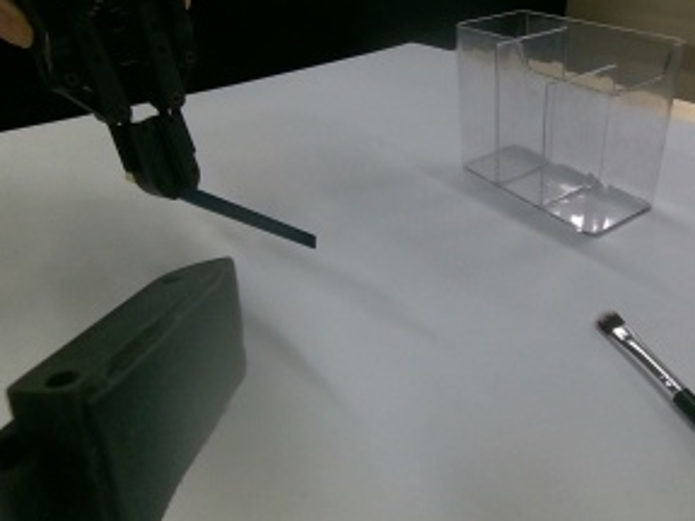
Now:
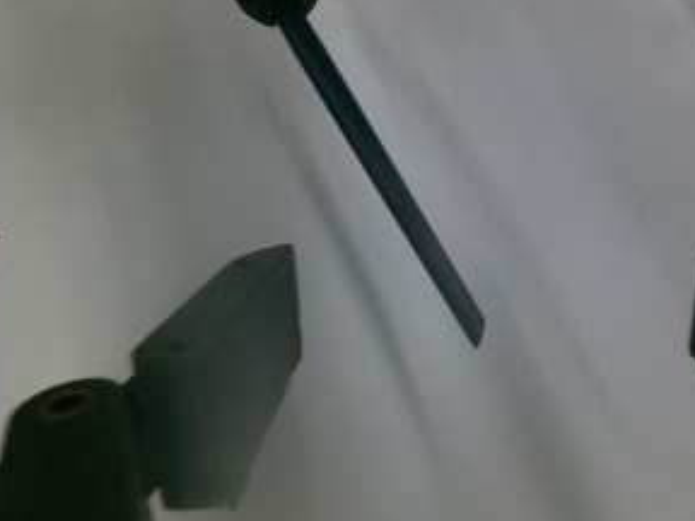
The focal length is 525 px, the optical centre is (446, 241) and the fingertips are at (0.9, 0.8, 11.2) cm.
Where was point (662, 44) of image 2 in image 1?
[443, 204]
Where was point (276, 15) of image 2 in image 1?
[176, 193]
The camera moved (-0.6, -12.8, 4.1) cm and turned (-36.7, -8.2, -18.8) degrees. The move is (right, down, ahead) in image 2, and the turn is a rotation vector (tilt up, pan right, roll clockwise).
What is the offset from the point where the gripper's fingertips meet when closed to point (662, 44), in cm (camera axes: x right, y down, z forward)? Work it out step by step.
Match in image 1: (443, 204)
Lens distortion: small
Corrected for the turn = (443, 204) rotated by (36.7, 8.2, 18.8) degrees = (616, -190)
Shift in y = -190 - 44 = -234 px
Pixels from centre = -190 - 241 = -431 px
Depth = (focal length * move down - pixels from centre * move ahead) / shift = (525 * (-12.8) - (-431) * 4.1) / (-234) = (-6720 - (-1767.1)) / (-234) = -4952.9 / (-234) = 21.2 cm
Right of the camera = (x - centre x) * depth / focal length = (662 - 446) * 21.2 / 525 = 8.7 cm
Down from the camera = (y - centre y) * depth / focal length = (44 - 241) * 21.2 / 525 = -8.0 cm
From the fingertips = (right, down, depth) - fingertips = (8.7, -8.0, 21.2) - (0.9, 0.8, 11.2) = (7.8, -8.8, 10.0) cm
Between the fingers? no
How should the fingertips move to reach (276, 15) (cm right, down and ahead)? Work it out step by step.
Match in image 1: (176, 193)
Lens distortion: small
Corrected for the turn = (176, 193) rotated by (36.7, 8.2, 18.8) degrees = (287, -321)
Shift in y = -321 - 15 = -336 px
Pixels from centre = -321 - 241 = -562 px
Depth = (focal length * move down - pixels from centre * move ahead) / shift = (525 * (-12.8) - (-562) * 4.1) / (-336) = (-6720 - (-2304.2)) / (-336) = -4415.8 / (-336) = 13.1 cm
Right of the camera = (x - centre x) * depth / focal length = (276 - 446) * 13.1 / 525 = -4.2 cm
Down from the camera = (y - centre y) * depth / focal length = (15 - 241) * 13.1 / 525 = -5.6 cm
From the fingertips = (right, down, depth) - fingertips = (-4.2, -5.6, 13.1) - (0.9, 0.8, 11.2) = (-5.1, -6.4, 1.9) cm
Between the fingers? no
